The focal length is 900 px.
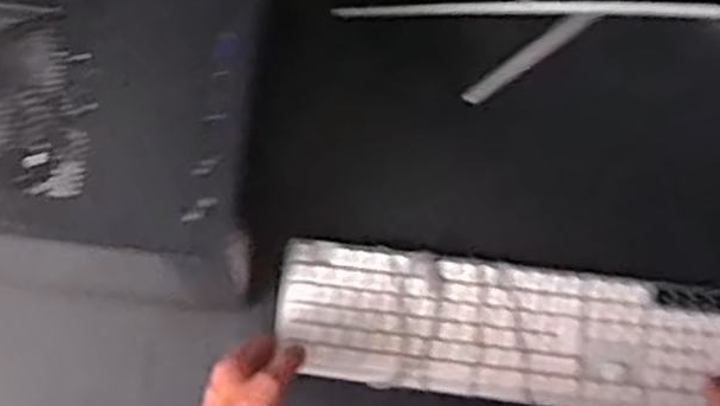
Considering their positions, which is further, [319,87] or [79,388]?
[319,87]

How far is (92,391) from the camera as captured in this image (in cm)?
86.3

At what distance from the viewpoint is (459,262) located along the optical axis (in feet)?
2.973

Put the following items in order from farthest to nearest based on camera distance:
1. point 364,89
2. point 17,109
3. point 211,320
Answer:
point 364,89 > point 211,320 > point 17,109

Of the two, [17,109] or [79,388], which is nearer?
[17,109]

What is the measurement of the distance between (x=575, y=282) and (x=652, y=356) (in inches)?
3.99

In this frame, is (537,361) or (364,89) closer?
(537,361)

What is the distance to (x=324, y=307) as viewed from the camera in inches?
34.87

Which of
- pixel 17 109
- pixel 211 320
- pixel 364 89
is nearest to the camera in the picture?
pixel 17 109

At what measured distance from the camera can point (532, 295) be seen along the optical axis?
908 mm

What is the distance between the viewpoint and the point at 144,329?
870 mm

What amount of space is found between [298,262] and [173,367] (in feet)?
0.526

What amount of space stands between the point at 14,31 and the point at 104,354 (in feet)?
1.240

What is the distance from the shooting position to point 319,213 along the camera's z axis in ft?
3.839

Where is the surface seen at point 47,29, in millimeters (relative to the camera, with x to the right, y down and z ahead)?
(-219, -122, 608)

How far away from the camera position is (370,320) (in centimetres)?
88.6

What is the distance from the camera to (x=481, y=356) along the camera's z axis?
893 mm

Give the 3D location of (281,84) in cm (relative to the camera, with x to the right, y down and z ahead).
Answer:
(-9.9, -14.6, 110.8)

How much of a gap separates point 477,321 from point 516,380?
6.7 cm

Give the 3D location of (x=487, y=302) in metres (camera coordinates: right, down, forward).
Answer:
(0.122, 0.098, 0.900)

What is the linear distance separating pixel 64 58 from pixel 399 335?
1.432ft

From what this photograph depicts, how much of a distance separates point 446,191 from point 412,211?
0.051 metres

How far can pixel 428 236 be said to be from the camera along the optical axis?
1180 mm
